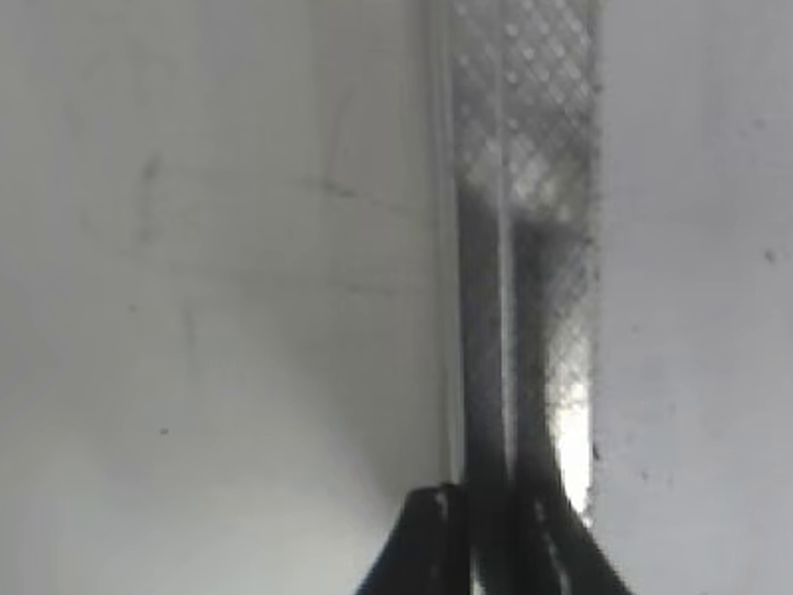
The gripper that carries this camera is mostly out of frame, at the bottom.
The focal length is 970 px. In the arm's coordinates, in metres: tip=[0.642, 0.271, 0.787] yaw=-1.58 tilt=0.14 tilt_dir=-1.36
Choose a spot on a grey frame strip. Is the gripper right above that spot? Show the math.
Grey frame strip: at (524, 161)
Where the gripper would land: (463, 541)
Gap right in the image ≈ 0.006 m
Gap up in the image ≈ 0.051 m
Image right, in the arm's axes = (cos(yaw), sin(yaw)) = (cos(-1.58), sin(-1.58)) = (-0.009, -1.000)
Image up, in the arm's axes = (-sin(yaw), cos(yaw)) = (1.000, -0.009)
Move = gap right * image right + gap up * image up = 0.006 * (-0.009, -1.000) + 0.051 * (1.000, -0.009) = (0.051, -0.006) m
Goal = tip + move = (0.642, 0.271) + (0.051, -0.006) = (0.693, 0.265) m
Distance to move = sqrt(0.051^2 + (-0.006)^2) = 0.051 m
Lined up (within 0.02 m)? 0.051 >= 0.02, so no
